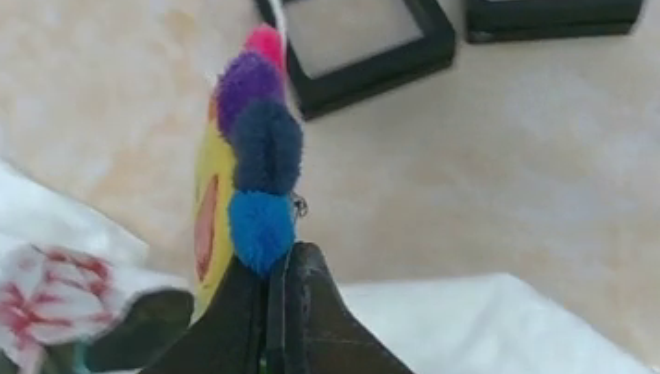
depth of pixel (265, 354) = 100 millimetres.
pixel (644, 254) z distance from camera = 299 millimetres.
distance from pixel (596, 174) to pixel (265, 354) = 243 millimetres.
viewer distance to pixel (320, 156) = 328 millimetres.
pixel (104, 299) z distance from camera = 266 millimetres.
